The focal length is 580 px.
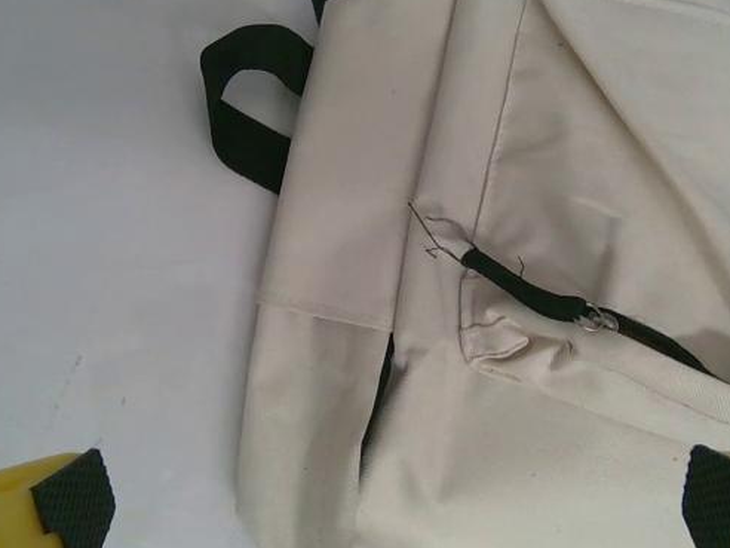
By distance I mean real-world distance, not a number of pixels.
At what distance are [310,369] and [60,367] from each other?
9.4cm

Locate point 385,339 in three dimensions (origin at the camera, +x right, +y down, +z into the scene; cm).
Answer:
(0.8, 2.6, 23.4)

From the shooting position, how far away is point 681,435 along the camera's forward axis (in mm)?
242

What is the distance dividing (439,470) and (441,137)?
13.5 cm

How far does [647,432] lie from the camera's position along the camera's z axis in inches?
9.53

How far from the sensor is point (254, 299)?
244mm

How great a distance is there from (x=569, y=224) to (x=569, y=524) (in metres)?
0.12

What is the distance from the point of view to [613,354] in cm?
23.4

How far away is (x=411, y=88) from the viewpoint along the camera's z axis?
0.782 feet

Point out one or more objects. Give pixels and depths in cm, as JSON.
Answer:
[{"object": "backpack fabric", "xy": [622, 132], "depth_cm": 25.6}]

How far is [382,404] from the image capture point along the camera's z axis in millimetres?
228

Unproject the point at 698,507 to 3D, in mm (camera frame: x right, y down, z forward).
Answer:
(52, 36, 89)

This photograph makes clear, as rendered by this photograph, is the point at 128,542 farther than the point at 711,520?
Yes

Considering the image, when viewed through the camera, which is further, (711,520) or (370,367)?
(370,367)

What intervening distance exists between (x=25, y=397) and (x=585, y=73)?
26.6 centimetres

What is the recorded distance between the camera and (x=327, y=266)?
231 millimetres

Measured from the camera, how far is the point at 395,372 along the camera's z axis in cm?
23.1
